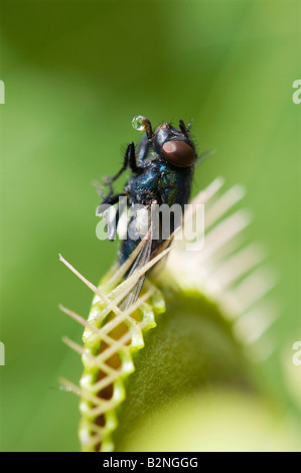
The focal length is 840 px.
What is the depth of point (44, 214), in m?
0.061
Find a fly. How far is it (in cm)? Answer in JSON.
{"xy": [151, 188], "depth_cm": 4.6}
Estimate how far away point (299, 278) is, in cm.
6.1
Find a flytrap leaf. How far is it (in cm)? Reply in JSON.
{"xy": [183, 329], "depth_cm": 4.1}
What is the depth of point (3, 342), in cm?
5.6
